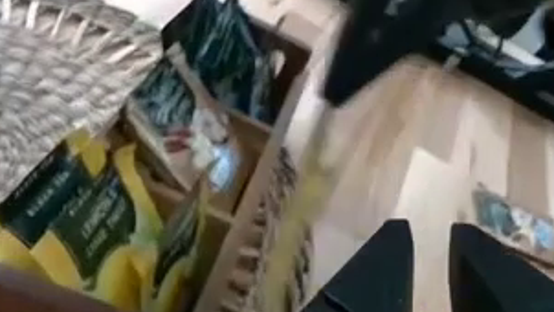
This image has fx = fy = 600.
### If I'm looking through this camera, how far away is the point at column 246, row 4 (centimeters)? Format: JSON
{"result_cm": 56}

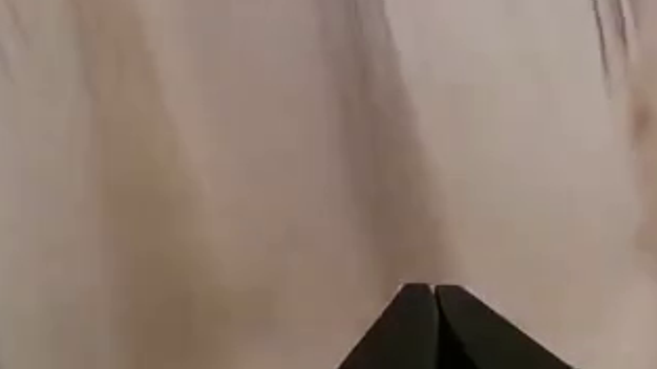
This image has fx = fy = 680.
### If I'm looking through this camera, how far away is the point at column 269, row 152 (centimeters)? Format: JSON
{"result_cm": 12}

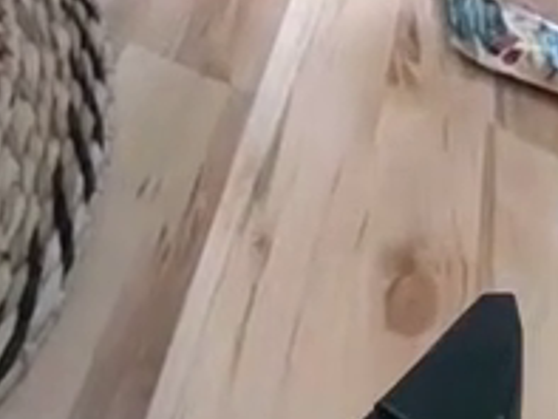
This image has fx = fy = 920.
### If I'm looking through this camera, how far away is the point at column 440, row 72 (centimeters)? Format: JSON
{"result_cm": 37}

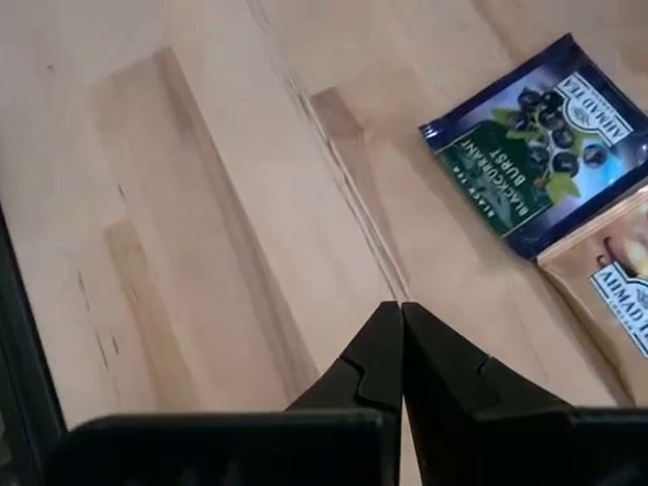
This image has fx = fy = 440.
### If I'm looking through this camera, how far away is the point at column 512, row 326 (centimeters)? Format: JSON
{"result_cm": 15}

